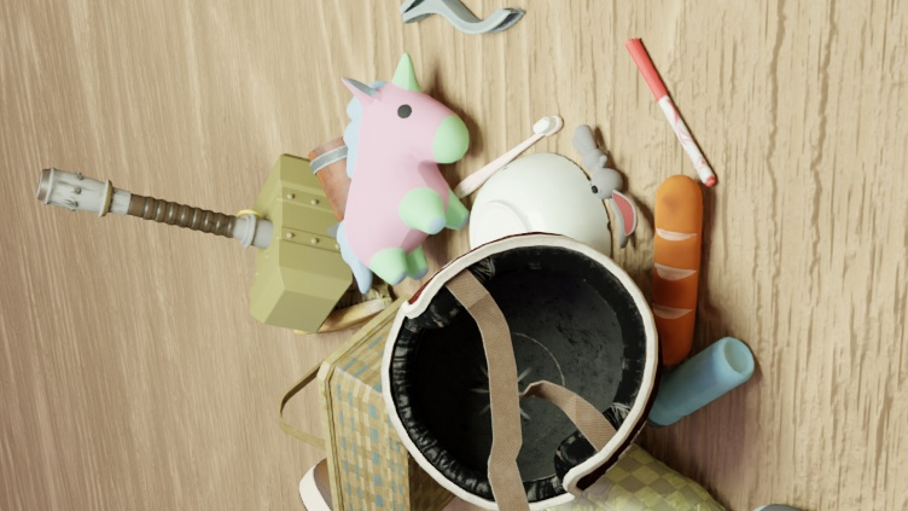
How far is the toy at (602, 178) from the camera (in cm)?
97.7
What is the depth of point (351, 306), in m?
1.305
